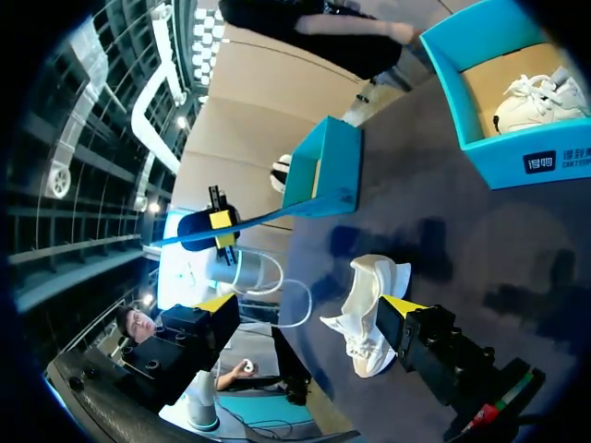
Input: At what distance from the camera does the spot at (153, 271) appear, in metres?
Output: It's roughly 4.600 m from the lens.
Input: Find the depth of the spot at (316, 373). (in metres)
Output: Around 0.582 m.
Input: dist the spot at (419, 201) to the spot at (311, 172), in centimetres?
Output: They're about 64.0 cm apart.
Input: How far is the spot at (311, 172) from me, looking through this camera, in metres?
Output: The camera is 0.928 m from the spot at (311, 172).
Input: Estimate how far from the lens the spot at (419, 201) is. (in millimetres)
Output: That's 367 mm.
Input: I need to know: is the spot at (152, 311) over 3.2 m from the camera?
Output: yes
